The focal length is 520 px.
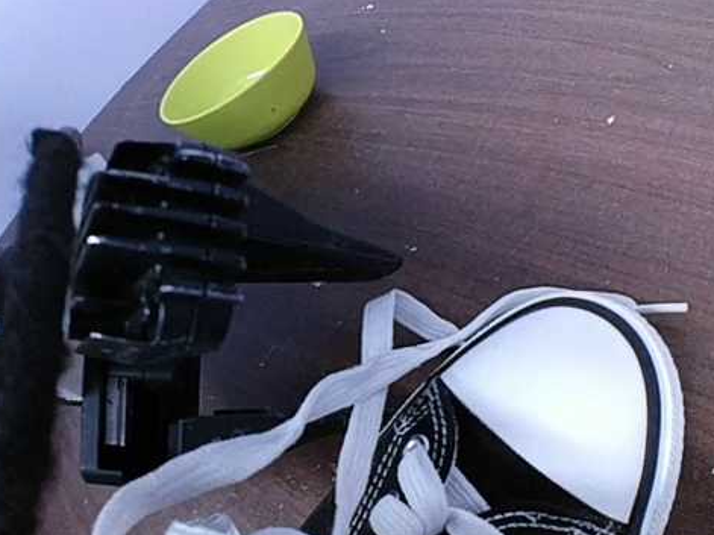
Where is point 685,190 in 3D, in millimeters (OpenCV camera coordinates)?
(134, -32, 178)

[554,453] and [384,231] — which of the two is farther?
[384,231]

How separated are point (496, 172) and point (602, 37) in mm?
117

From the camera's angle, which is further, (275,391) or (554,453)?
(275,391)

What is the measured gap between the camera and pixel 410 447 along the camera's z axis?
0.435 feet

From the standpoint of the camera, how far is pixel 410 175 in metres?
0.25

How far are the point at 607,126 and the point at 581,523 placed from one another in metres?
0.18

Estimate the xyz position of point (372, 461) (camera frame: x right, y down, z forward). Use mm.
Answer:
(5, 53, 135)

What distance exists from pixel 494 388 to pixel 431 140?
0.523 feet

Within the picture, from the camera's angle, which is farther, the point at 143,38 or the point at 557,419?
the point at 143,38

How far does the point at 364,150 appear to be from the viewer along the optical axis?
280 millimetres

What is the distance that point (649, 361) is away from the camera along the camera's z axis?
12.2 centimetres

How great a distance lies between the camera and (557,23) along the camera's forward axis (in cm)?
27.3

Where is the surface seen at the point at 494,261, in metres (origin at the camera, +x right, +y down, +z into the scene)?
(0.055, -0.003, 0.202)

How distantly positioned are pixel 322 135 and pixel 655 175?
0.19 meters

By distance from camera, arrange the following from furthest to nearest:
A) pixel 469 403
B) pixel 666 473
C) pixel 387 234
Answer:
pixel 387 234 > pixel 469 403 > pixel 666 473

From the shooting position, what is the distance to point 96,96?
61.2cm

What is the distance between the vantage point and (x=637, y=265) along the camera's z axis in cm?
17.3

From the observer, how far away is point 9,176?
0.55 meters

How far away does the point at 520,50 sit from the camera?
0.27 meters

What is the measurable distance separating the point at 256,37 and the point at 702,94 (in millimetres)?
292

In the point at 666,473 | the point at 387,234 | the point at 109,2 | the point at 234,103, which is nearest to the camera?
the point at 666,473

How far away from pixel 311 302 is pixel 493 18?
0.22m
